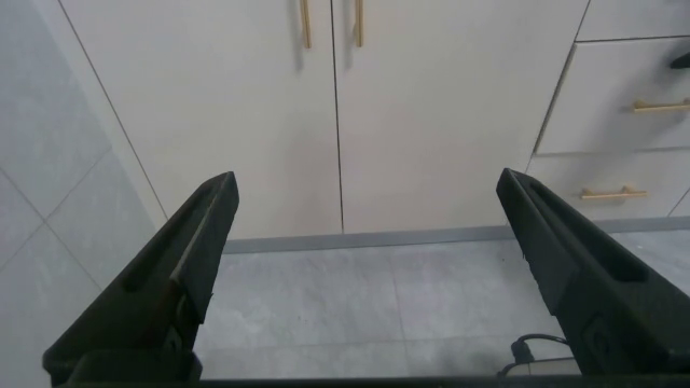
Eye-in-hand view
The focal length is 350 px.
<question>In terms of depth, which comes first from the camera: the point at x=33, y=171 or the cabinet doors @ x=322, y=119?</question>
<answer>The point at x=33, y=171 is nearer.</answer>
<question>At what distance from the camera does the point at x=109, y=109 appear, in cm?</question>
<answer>I'd say 62.5 cm.</answer>
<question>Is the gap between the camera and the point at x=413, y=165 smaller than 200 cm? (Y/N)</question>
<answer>Y</answer>
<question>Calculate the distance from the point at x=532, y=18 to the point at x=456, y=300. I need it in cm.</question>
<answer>They're about 62.8 cm apart.</answer>
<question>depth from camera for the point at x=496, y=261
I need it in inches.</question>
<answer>It's about 37.3 in away.</answer>
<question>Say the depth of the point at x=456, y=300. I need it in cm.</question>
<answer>87.0 cm from the camera.</answer>
